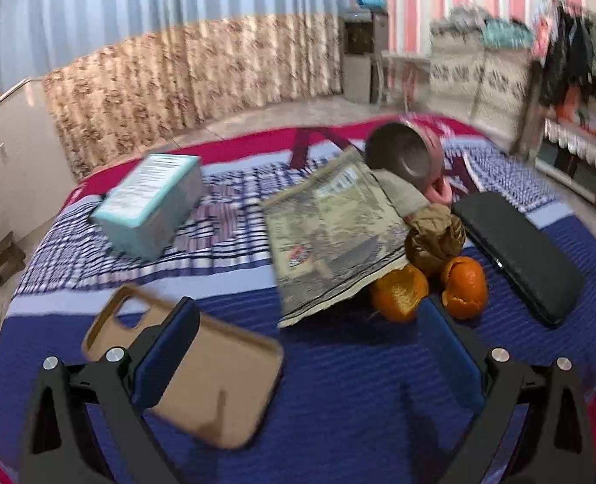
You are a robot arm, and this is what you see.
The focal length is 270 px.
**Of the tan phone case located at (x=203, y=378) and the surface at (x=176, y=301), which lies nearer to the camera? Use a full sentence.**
Depth-wise, of the tan phone case located at (x=203, y=378) and the surface at (x=176, y=301), the nearer is the tan phone case located at (x=203, y=378).

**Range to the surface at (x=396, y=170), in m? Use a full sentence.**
The surface at (x=396, y=170) has a depth from the camera of 0.245 metres.

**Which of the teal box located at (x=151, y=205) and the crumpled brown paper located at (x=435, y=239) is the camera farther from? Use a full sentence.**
Comparing how far the teal box located at (x=151, y=205) and the crumpled brown paper located at (x=435, y=239) are from the camera, the farther is the teal box.

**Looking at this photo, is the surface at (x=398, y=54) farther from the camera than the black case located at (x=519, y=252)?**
Yes.

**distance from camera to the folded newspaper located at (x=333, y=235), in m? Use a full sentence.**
The folded newspaper located at (x=333, y=235) is at a depth of 0.172 metres.

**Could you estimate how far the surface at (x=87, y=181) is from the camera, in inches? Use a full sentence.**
The distance between the lens and the surface at (x=87, y=181) is 13.2 inches.

